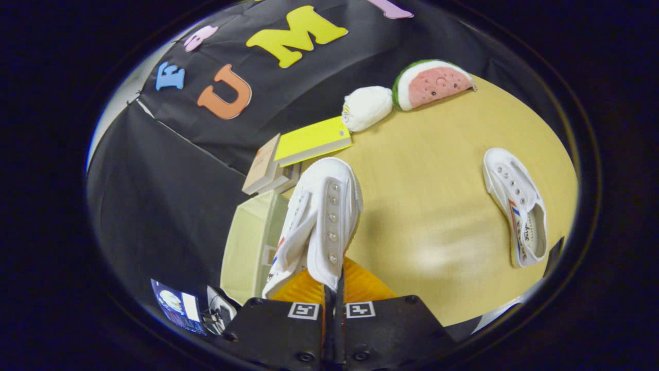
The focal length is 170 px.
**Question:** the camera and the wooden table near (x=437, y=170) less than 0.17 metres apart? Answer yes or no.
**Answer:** no

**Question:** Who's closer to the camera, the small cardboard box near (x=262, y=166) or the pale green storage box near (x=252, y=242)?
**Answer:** the pale green storage box

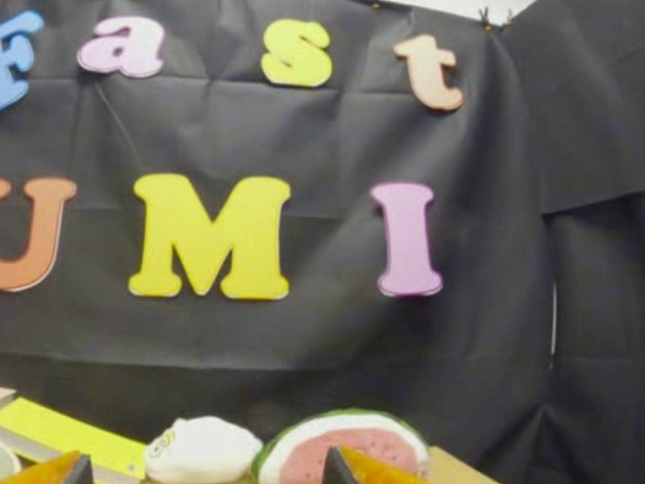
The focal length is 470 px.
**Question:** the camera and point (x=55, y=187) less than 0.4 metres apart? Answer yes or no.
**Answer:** no

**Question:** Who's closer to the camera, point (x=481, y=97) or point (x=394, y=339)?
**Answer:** point (x=394, y=339)

